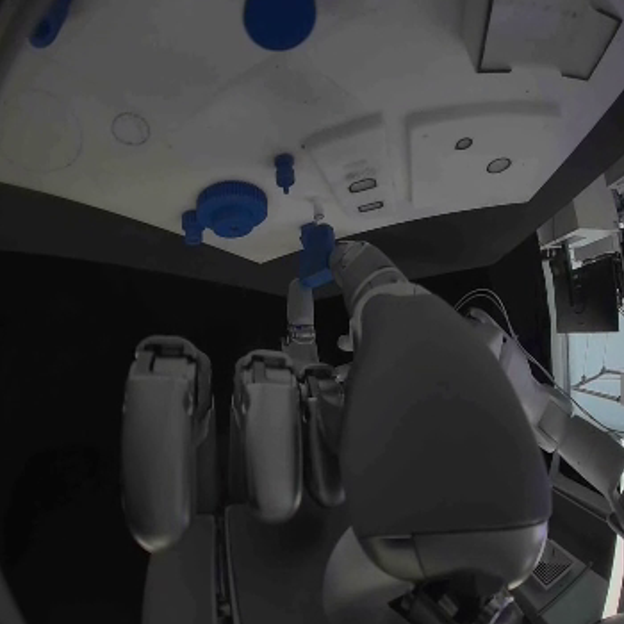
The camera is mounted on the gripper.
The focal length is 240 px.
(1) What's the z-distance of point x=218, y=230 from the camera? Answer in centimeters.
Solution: Around 19.9 centimeters
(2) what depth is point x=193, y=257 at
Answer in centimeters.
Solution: Around 30.6 centimeters
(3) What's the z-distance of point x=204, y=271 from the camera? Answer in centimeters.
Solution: Around 36.3 centimeters
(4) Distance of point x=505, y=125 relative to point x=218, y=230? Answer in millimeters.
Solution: Around 231 millimeters
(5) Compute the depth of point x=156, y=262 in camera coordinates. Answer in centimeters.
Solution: Around 28.9 centimeters
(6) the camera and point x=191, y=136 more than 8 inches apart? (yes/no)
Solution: No
